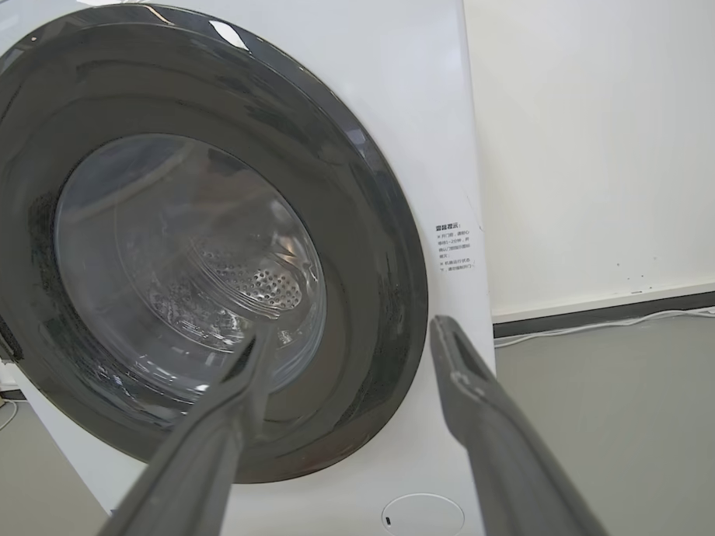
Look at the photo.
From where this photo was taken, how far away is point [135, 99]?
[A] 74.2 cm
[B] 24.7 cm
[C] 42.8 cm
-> B
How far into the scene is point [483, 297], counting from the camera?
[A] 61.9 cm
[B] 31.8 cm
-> B
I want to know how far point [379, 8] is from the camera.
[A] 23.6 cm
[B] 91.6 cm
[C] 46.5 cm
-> A
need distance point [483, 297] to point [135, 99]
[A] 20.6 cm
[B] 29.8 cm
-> B
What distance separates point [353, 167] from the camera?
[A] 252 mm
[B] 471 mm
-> A
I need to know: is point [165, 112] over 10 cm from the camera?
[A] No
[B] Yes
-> B
